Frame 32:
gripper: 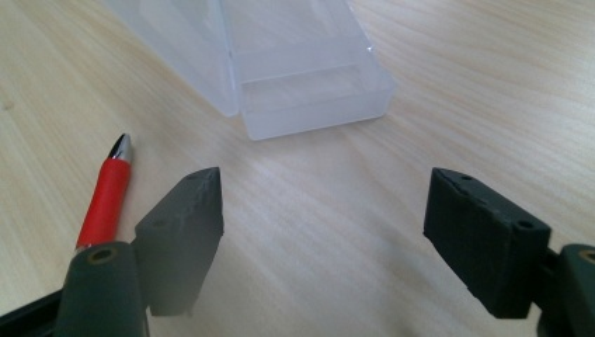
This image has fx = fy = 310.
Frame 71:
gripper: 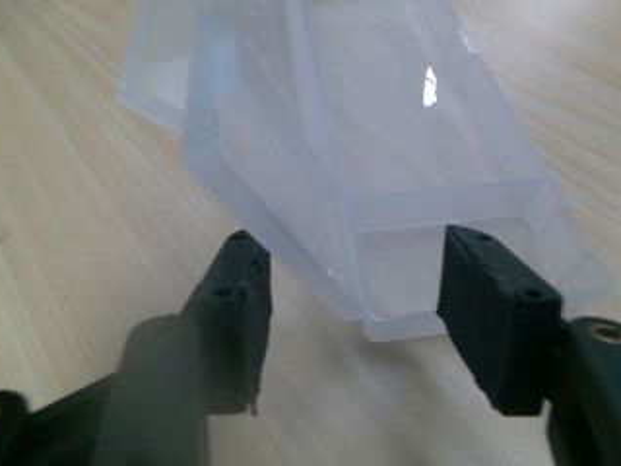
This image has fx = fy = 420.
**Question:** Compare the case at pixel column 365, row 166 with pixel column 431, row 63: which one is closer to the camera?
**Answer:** The case at pixel column 365, row 166.

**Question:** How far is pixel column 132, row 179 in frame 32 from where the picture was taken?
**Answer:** 13.9 centimeters.

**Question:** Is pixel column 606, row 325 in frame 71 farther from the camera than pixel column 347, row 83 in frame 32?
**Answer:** Nope.

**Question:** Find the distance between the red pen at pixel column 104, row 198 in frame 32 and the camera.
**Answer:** 12.6 centimeters.

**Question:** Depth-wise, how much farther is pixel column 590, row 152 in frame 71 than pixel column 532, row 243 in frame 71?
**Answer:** 2.9 centimeters.

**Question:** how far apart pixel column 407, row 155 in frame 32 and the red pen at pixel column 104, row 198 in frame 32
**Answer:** 13.5 centimeters.

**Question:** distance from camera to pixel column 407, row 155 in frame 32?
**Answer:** 14.4 centimeters.

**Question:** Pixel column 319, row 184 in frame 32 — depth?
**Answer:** 13.6 centimeters.

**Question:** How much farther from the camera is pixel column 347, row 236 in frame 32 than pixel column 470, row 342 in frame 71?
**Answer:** 4.0 centimeters.

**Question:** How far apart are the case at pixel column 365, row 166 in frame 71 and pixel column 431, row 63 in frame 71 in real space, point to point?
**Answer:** 8.0 centimeters.

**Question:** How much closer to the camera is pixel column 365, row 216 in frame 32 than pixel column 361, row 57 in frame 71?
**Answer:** 8.5 centimeters.

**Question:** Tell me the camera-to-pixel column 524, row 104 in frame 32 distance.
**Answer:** 15.9 centimeters.

